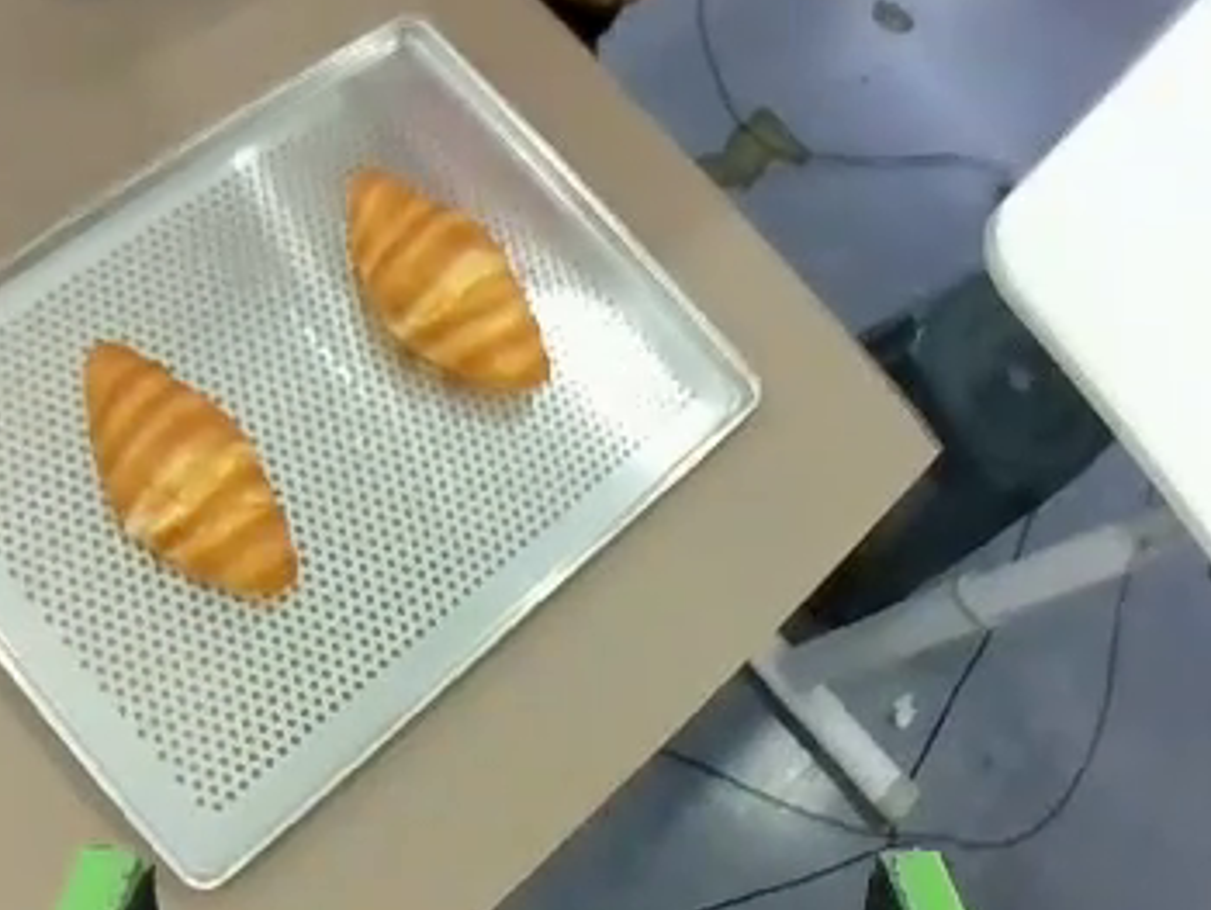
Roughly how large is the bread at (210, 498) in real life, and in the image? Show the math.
Physical span ~ 12.9 cm
Edges: (86, 402), (297, 566)
Span in pixels = sqrt((297 - 86)**2 + (566 - 402)**2) = 267 px
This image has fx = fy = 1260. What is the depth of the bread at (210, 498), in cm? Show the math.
Depth = focal length * physical span / span in pixels = 1260 * 12.9 / 267 = 60.9 cm
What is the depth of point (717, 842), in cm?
156.8
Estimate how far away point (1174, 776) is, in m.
1.80
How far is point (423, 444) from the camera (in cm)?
64.2
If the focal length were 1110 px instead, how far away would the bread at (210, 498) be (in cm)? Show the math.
Depth = focal length * physical span / span in pixels = 1110 * 12.9 / 267 = 53.6 cm
